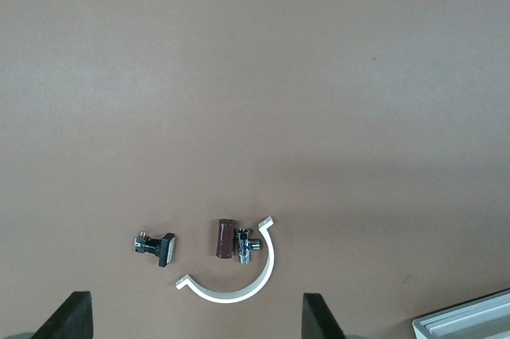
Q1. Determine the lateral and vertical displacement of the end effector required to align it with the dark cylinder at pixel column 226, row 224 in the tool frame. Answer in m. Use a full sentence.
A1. The in-plane displacement from the gripper axis to the dark cylinder at pixel column 226, row 224 amounts to 0.021 m to the right and 0.050 m down.

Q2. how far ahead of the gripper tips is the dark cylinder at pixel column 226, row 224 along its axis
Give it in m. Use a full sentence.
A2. Moving straight along its axis, the tool tip reaches the level of the dark cylinder at pixel column 226, row 224 after 0.416 m.

